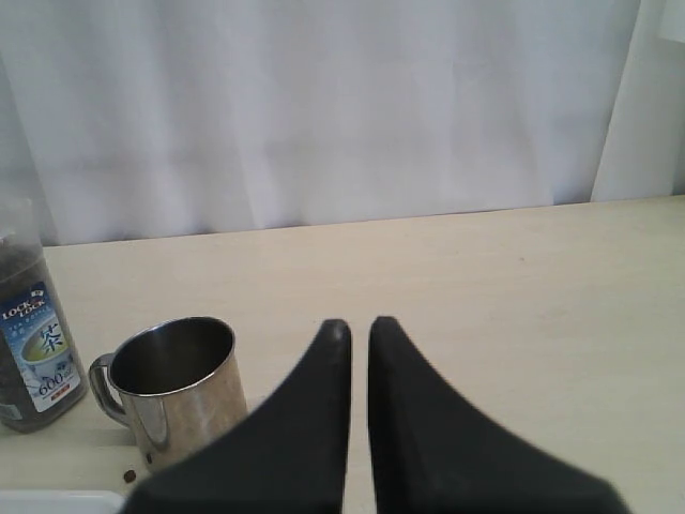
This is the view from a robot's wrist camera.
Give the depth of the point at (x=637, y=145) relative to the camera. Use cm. roughly 68.1 centimeters
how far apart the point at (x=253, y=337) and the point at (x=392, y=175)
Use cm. roughly 29.5 centimeters
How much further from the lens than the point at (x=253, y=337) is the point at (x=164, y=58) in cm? roughly 12.6 centimeters
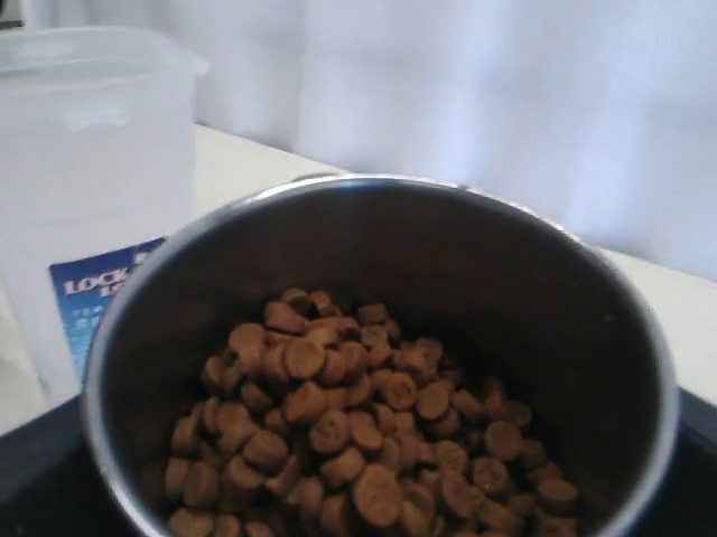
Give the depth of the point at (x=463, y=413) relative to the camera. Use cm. roughly 8.2 centimeters
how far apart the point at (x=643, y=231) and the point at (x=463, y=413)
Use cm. roughly 39.8 centimeters
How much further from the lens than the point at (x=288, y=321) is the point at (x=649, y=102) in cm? roughly 26.3 centimeters
